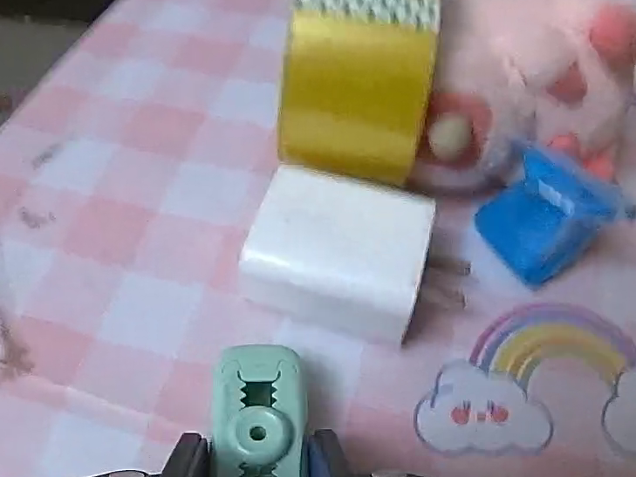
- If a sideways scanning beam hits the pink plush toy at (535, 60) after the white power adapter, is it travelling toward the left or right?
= right
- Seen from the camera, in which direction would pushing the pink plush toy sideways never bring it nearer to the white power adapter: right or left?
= right
